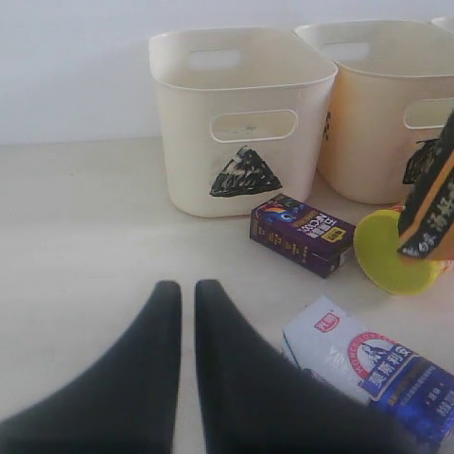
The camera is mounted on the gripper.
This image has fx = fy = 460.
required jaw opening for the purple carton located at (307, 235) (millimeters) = 53
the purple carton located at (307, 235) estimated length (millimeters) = 93
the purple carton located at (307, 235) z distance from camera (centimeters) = 39.9
